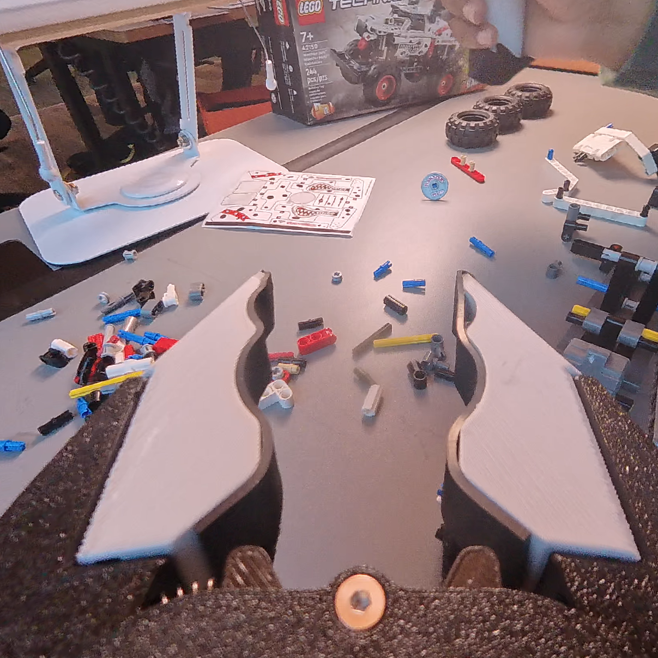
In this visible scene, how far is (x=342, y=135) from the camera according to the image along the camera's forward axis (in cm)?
51.8

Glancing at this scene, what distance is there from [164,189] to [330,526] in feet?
1.17

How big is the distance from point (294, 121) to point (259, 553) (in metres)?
0.59

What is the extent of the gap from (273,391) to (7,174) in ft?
9.26

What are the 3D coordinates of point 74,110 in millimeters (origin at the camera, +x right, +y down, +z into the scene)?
(-931, -817, 1743)

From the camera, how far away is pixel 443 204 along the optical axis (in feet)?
1.23

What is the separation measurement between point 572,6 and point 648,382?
236 millimetres

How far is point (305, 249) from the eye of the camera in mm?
349

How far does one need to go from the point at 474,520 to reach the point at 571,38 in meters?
0.34

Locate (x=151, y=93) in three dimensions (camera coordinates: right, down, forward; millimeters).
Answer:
(-837, -1141, 2218)

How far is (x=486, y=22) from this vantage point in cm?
29.0

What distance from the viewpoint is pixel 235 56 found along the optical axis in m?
2.28

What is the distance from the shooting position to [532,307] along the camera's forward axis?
26.9 centimetres

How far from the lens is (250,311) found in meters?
0.12

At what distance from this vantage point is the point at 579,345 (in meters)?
0.17

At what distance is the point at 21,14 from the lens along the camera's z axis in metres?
0.28

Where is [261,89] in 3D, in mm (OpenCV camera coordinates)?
(-335, -1257, 2344)
